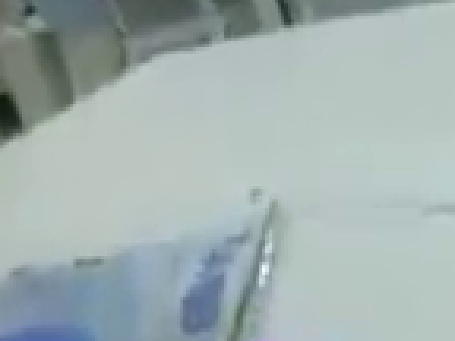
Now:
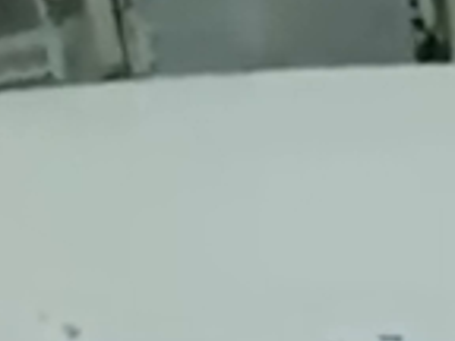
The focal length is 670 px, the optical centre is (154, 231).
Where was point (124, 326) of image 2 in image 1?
[301, 186]
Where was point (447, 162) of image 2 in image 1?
out of view
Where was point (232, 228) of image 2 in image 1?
[400, 109]
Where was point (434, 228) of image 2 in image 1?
out of view
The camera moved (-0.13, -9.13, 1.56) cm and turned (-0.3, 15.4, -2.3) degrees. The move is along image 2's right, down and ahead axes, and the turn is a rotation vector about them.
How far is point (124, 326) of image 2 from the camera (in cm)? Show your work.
Match in image 1: (301, 186)
Lens distortion: small
Without the rotation = (301, 186) rotated by (0.3, -15.4, 2.3) degrees = (120, 186)
Parallax in y = 186 - 326 = -140 px
Pixels from centre = 186 - 231 = -45 px
Depth = (focal length × move down - pixels from centre × move ahead) / parallax = (670 × (-9.13) - (-45) × 1.56) / (-140) = (-6117.1 - (-70.2)) / (-140) = -6046.9 / (-140) = 43.2 cm
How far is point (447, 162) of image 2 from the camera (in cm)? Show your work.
Match in image 1: out of view, so can't triangulate
Estimated depth ≈ 54.1 cm
